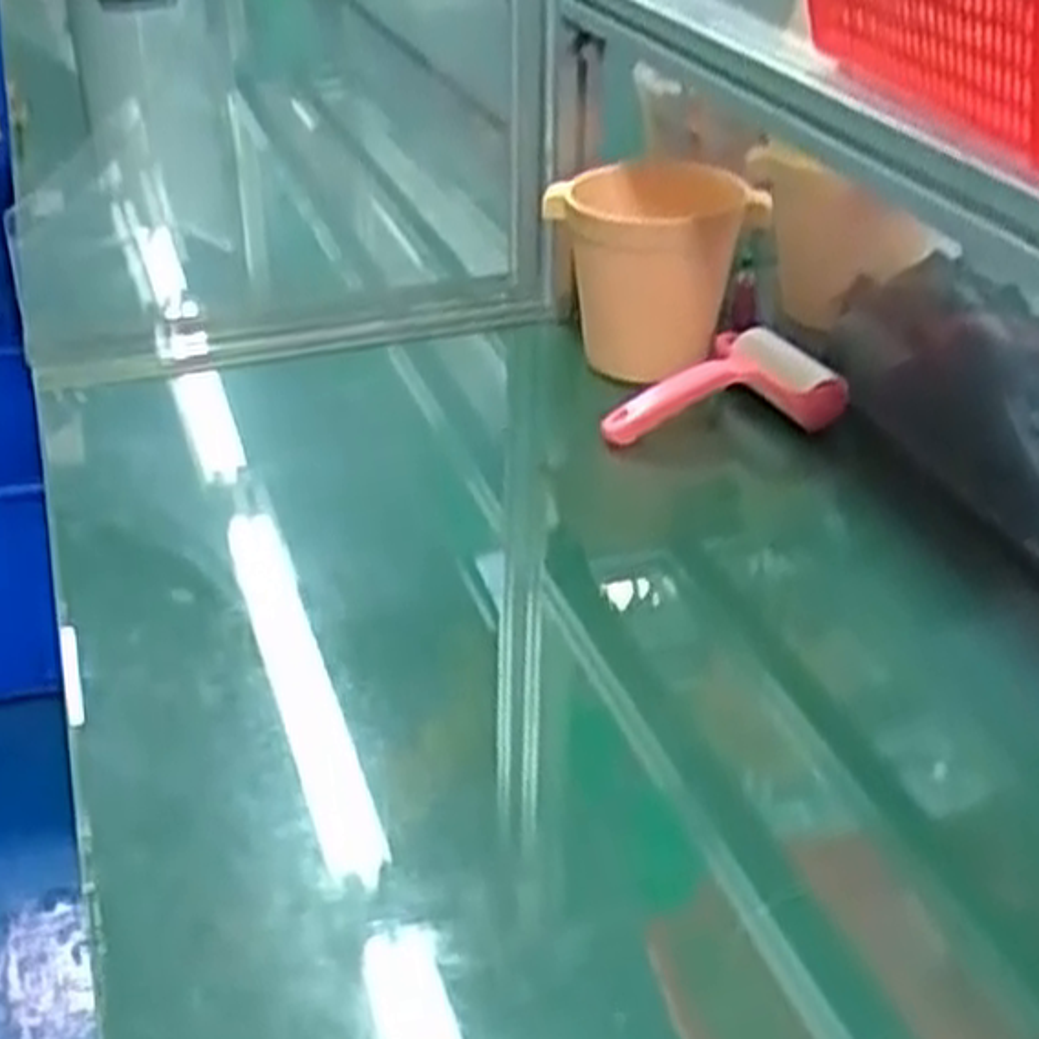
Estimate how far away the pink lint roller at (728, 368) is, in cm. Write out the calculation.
Edges: (601, 420), (848, 401)
True size ≈ 18.7 cm
Apparent size = √((848 − 601)² + (420 − 401)²) = 248 px
Focal length ≈ 1390 px
Distance from the camera = focal length × true size / apparent size = 1390 × 18.7 / 248 = 104.8 cm
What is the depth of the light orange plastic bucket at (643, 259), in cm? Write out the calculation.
Edges: (541, 208), (772, 208)
True size ≈ 18.4 cm
Apparent size = 772 − 541 = 231 px
Distance from the camera = focal length × true size / apparent size = 1390 × 18.4 / 231 = 110.7 cm
